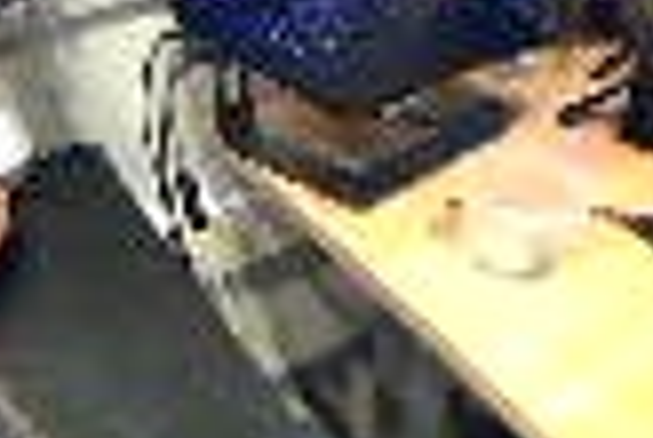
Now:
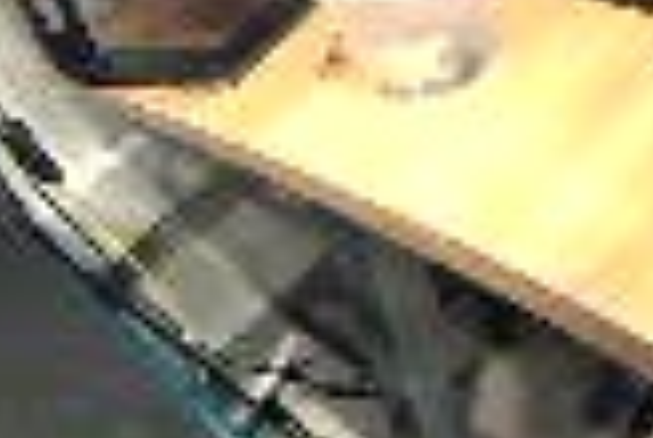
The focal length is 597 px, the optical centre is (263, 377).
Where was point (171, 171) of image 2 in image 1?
[256, 233]
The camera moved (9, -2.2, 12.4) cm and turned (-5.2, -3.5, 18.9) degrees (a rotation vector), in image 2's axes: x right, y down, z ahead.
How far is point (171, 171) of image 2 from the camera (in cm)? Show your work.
In image 1: (256, 233)
Lens distortion: too large to triangulate
Depth by eye ≈ 85.1 cm
